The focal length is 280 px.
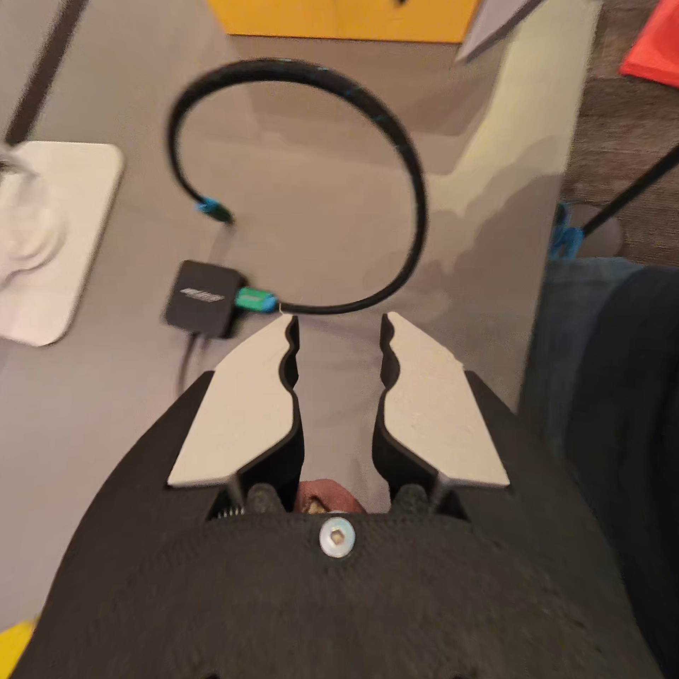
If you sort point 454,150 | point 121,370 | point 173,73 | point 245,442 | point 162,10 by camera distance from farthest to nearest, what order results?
point 162,10, point 173,73, point 121,370, point 454,150, point 245,442

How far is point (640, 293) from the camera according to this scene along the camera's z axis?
0.22m

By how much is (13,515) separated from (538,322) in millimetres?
500

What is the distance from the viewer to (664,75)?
83.6 cm

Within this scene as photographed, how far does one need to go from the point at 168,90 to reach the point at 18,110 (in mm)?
224

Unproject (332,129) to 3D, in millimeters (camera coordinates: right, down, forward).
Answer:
(-6, -191, 260)

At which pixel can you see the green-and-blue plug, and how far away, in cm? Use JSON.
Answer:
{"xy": [255, 298], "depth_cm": 23.5}

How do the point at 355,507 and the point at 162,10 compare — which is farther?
the point at 162,10

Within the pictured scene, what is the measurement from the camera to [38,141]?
1.097ft

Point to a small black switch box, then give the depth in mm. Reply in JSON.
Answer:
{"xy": [200, 297], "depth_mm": 243}

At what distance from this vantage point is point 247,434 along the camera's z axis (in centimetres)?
7.1

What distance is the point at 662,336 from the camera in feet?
0.63

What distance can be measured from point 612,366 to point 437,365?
19.3cm

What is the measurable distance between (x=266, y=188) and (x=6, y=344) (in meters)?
0.32

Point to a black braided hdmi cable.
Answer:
[420, 207]

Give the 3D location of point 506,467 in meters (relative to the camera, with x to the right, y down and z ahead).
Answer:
(0.037, 0.029, 0.064)

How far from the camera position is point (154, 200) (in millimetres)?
290

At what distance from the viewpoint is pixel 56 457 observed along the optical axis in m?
0.27

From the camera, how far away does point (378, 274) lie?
0.751ft

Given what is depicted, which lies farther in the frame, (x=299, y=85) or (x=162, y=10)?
(x=162, y=10)
